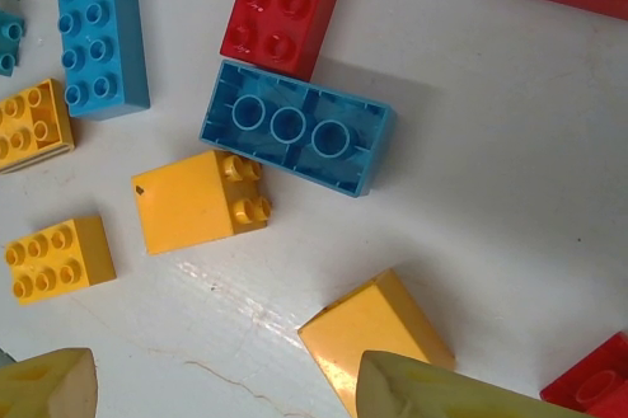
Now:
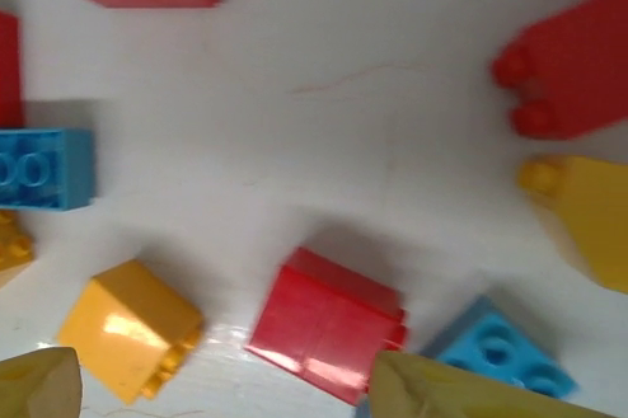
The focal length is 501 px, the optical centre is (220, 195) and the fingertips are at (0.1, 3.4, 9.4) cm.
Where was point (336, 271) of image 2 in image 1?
out of view
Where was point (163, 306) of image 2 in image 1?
[428, 337]
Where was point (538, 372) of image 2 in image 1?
out of view
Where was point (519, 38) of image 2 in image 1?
out of view
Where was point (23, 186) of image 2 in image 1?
[299, 149]
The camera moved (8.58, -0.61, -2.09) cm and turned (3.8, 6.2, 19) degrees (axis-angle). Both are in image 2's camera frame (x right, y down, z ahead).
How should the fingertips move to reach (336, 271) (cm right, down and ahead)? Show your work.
Same point in image 1: out of view, so can't triangulate
Depth by eye ≈ 17.0 cm
Right of the camera = (x − centre x) × depth ÷ focal length = (336 − 220) × 17.0 ÷ 501 = 3.9 cm
Down from the camera = (y − centre y) × depth ÷ focal length = (271 − 195) × 17.0 ÷ 501 = 2.6 cm
Offset = (right, down, depth) − fingertips = (3.9, 2.6, 17.0) − (0.1, 3.4, 9.4) = (3.8, -0.8, 7.6) cm
If I closed now, would that point be between the fingertips? no
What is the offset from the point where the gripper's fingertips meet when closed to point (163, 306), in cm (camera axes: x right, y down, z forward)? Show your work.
Same point in image 1: (428, 337)
Lens distortion: small
Corrected for the turn = (428, 337) rotated by (-3.8, -6.2, -19) degrees = (409, 301)
Disparity in x = 409 − 163 = 246 px
Pixels from centre = 409 − 220 = 189 px
Depth = (focal length × move right − pixels from centre × move ahead) ÷ disparity = (501 × 8.58 − 189 × (-2.09)) ÷ 246 = (4298.58 − (-395.01)) ÷ 246 = 4693.59 ÷ 246 = 19.1 cm
Right of the camera = (x − centre x) × depth ÷ focal length = (163 − 220) × 19.1 ÷ 501 = -2.2 cm
Down from the camera = (y − centre y) × depth ÷ focal length = (306 − 195) × 19.1 ÷ 501 = 4.2 cm
Offset = (right, down, depth) − fingertips = (-2.2, 4.2, 19.1) − (0.1, 3.4, 9.4) = (-2.3, 0.8, 9.7) cm
If I closed now, would that point be between the fingertips? no
